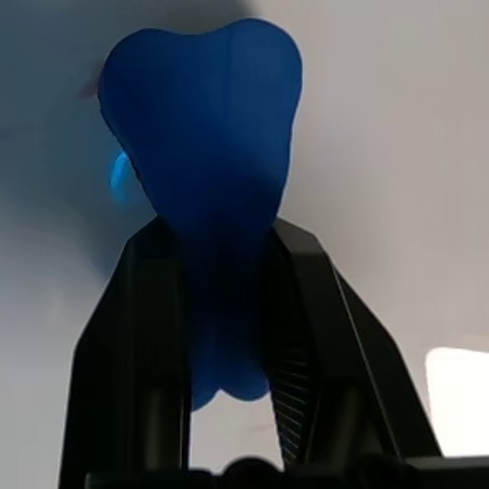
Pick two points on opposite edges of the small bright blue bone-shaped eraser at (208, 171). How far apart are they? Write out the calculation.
Actual size ≈ 7.3 cm
Edges: (195, 35), (231, 393)
Apparent size = √((231 − 195)² + (393 − 35)²) = 360 px
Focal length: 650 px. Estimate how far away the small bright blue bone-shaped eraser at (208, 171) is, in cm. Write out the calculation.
Distance = focal length × actual size ÷ apparent size = 650 × 7.3 ÷ 360 = 13.2 cm
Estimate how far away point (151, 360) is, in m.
0.09
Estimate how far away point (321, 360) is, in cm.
9.2
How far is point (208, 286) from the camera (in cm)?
12.8
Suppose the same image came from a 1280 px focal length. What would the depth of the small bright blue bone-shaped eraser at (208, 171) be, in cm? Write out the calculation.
Distance = focal length × actual size ÷ apparent size = 1280 × 7.3 ÷ 360 = 26.0 cm
